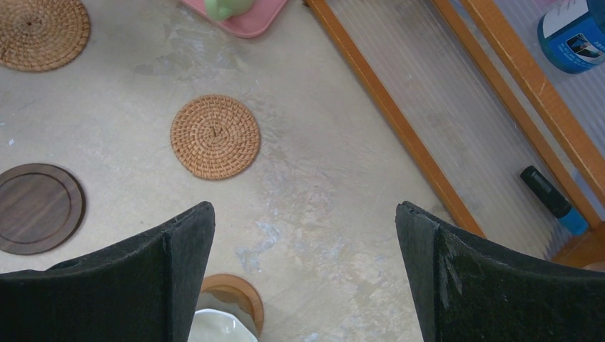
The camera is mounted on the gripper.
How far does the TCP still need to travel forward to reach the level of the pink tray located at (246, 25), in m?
Still 0.301 metres.
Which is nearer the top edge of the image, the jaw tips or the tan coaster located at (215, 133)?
The tan coaster located at (215, 133) is nearer the top of the image than the jaw tips.
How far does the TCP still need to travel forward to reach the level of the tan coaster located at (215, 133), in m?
Still 0.176 metres.
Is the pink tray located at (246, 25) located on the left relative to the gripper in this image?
yes
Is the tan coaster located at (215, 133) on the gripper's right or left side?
From what I can see, left.
